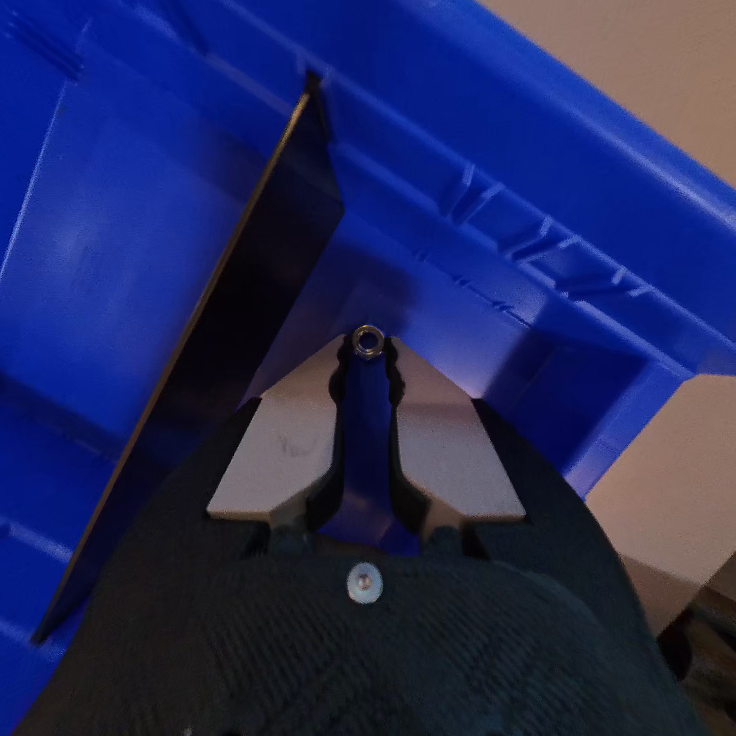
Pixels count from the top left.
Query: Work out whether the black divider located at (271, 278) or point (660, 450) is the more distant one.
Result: point (660, 450)
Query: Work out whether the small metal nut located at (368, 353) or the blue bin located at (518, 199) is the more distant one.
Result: the small metal nut
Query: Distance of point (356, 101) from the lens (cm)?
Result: roughly 7.4 cm
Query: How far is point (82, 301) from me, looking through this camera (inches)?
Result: roughly 6.3 in
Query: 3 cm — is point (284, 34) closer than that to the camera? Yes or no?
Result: no
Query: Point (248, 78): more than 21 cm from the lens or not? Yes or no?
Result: no
